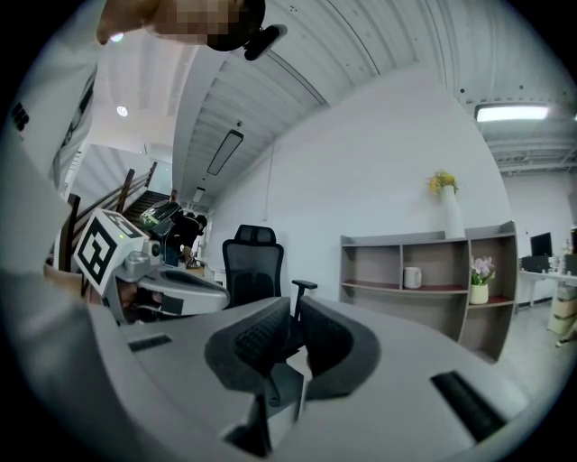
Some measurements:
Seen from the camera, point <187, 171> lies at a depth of 2.644 meters.
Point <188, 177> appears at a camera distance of 2.889 meters.
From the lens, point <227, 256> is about 1.015 meters away.
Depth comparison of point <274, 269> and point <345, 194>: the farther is point <274, 269>.
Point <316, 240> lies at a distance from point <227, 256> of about 0.717 meters.
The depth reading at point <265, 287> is 1.056 meters.
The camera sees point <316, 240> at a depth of 1.024 meters.
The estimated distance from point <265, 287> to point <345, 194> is 0.951 meters.
